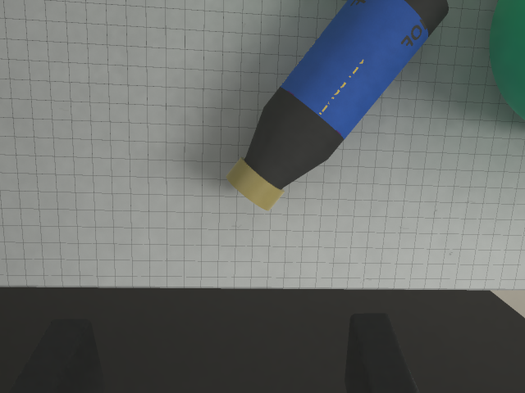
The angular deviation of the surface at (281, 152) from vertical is 70 deg.
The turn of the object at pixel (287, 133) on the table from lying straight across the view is 51 deg.
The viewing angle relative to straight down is 14 deg.
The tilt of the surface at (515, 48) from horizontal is 83 deg.
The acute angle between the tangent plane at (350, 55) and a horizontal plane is 18 deg.
